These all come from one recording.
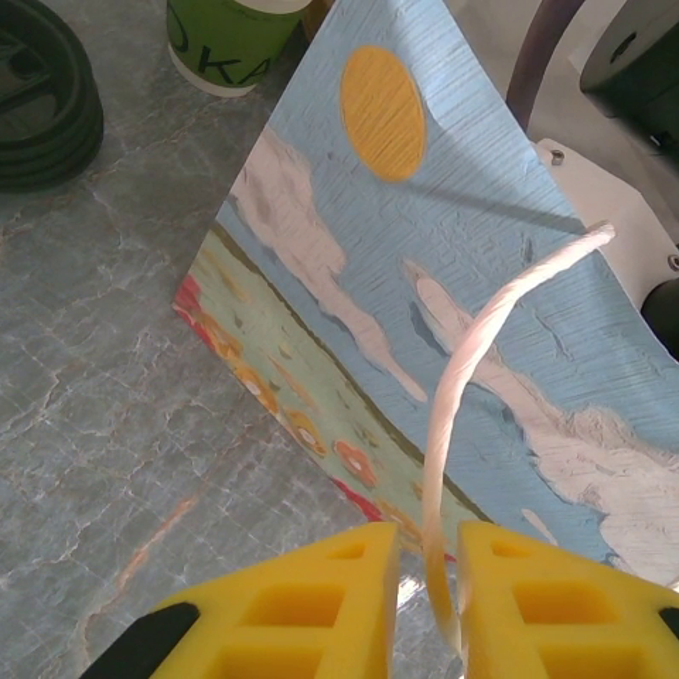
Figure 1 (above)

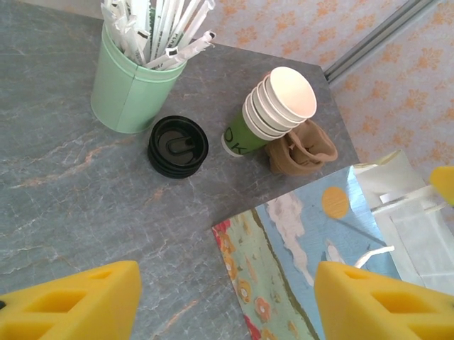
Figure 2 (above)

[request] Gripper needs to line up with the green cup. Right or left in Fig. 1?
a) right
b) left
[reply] b)
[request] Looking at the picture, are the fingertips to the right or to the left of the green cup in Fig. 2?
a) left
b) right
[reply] b)
